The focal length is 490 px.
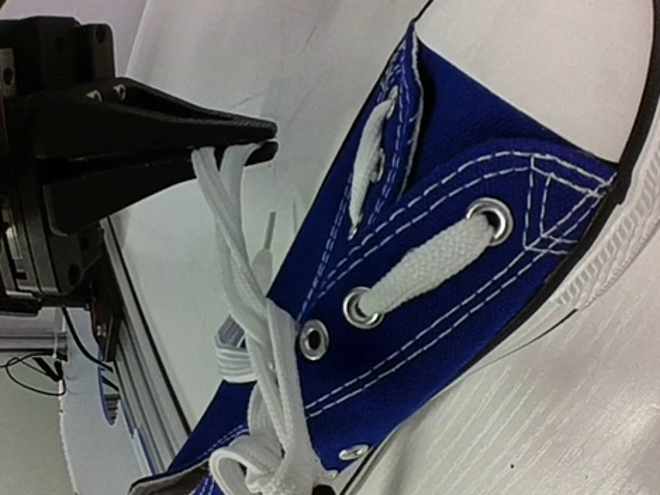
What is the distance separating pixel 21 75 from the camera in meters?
0.142

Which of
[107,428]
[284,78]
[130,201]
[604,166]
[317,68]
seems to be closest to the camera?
[604,166]

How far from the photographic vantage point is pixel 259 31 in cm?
26.4

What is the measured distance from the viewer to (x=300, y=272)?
0.530ft

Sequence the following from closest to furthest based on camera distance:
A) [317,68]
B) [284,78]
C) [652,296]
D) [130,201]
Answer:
[652,296] < [130,201] < [317,68] < [284,78]

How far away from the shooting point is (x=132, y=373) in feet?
1.271

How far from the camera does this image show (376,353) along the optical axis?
107 mm

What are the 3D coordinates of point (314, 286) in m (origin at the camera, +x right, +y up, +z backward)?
(-0.005, -0.012, -0.150)

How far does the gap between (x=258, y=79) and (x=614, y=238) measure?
0.718ft

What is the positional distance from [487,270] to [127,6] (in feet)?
1.889

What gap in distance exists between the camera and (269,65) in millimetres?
252

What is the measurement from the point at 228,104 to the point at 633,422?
10.61 inches

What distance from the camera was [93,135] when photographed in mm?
135

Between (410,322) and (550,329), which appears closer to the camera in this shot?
(410,322)

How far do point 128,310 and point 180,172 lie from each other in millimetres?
297

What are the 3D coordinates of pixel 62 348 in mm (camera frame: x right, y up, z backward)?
(-429, -161, -687)

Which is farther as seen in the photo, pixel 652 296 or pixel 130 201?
pixel 130 201

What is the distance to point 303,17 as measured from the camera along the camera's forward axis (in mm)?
230

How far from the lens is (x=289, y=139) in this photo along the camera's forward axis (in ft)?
0.757

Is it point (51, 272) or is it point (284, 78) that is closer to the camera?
point (51, 272)

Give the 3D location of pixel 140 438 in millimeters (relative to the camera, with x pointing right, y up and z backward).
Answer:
(-156, -158, -359)

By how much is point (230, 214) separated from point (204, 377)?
0.189 m

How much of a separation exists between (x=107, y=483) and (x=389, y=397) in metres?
0.508
